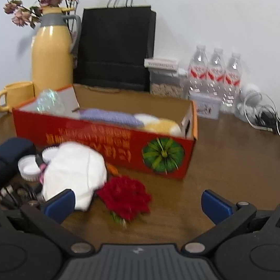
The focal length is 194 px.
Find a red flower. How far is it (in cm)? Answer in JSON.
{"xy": [125, 198], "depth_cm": 20.5}
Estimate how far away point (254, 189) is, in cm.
27.4
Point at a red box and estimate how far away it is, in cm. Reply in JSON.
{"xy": [112, 140], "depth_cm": 27.6}
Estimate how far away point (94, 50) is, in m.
0.595
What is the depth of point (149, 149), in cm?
26.9
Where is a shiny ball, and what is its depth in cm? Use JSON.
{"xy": [50, 103], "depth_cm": 30.1}
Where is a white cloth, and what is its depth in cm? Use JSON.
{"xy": [75, 171], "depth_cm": 23.2}
